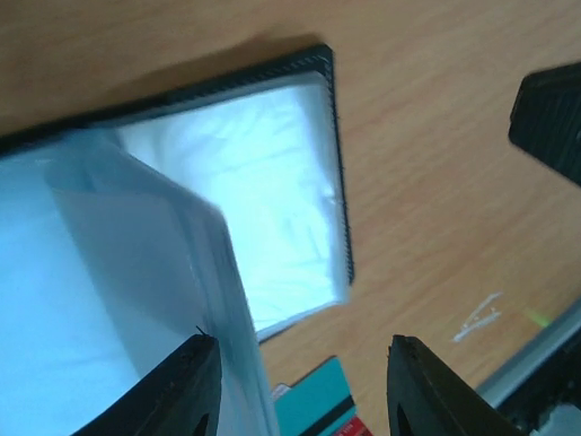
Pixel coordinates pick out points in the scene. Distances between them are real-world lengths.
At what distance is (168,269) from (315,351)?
12.5 cm

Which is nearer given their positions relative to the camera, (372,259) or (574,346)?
(372,259)

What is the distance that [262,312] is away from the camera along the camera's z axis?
0.172 metres

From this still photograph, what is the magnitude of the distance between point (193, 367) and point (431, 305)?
0.193 meters

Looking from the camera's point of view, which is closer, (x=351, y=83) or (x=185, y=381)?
(x=185, y=381)

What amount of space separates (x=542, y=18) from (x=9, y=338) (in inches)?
9.46

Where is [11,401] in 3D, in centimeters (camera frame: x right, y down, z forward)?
(-8.2, 5.4, 13.3)

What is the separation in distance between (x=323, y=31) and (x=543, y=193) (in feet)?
0.619

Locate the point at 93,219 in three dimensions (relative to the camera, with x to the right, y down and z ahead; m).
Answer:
(-0.052, 0.000, 0.118)

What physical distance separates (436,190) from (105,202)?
0.490 ft

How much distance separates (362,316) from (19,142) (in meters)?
0.163

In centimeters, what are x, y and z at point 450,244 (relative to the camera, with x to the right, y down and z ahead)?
(8.5, 1.4, 23.1)

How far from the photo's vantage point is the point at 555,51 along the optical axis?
0.687 feet

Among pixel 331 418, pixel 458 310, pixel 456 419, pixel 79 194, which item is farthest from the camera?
pixel 458 310

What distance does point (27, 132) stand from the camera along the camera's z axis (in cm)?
11.3

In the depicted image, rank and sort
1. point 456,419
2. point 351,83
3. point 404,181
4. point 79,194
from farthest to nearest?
1. point 404,181
2. point 351,83
3. point 79,194
4. point 456,419

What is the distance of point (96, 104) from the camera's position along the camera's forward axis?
0.389 ft

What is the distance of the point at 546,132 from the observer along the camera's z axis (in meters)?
0.099

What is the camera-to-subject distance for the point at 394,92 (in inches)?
6.65

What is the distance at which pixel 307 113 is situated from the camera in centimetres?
14.3

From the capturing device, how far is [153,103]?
12.3 centimetres

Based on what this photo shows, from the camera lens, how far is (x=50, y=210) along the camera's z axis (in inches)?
4.66

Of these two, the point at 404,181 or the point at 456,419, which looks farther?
the point at 404,181
